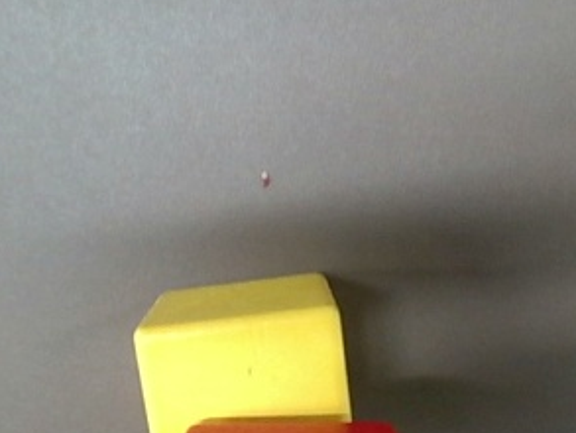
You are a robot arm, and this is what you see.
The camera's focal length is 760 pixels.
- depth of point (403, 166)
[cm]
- 22.9 cm
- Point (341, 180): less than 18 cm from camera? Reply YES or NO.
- NO
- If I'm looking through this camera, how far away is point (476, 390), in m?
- 0.238 m
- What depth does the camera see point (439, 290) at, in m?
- 0.234 m
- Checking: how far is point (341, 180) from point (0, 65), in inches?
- 4.0 in
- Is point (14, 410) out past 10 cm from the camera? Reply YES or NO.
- YES
